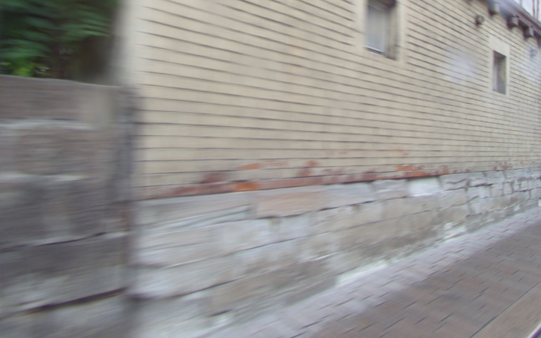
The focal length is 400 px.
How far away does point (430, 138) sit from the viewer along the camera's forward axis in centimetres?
493

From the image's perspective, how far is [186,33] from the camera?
2.69m

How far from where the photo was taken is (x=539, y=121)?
26.2ft

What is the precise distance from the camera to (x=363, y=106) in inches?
158

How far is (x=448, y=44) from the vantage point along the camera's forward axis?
516 cm

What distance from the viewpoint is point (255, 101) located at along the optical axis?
313cm

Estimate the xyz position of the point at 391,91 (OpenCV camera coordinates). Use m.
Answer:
(1.34, -0.82, 4.32)

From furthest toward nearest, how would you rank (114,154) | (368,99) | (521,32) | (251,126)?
(521,32)
(368,99)
(251,126)
(114,154)

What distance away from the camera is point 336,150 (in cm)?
377

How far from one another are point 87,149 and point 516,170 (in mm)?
7134

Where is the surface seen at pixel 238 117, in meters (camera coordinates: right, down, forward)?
(-0.24, -0.37, 3.02)

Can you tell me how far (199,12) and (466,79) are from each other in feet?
14.3

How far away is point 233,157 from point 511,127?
236 inches

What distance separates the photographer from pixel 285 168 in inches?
132

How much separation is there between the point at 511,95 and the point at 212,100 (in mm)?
6186

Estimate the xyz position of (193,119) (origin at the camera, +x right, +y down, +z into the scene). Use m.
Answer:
(-0.53, -0.33, 2.79)

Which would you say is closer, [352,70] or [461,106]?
[352,70]

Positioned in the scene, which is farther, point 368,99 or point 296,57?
point 368,99

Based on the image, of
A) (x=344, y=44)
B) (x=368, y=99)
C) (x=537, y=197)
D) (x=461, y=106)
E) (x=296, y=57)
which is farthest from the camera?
(x=537, y=197)

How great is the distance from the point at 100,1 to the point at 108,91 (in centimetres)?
80

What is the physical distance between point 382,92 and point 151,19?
258 centimetres

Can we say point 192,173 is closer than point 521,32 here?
Yes

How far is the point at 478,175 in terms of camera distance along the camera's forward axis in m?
5.86
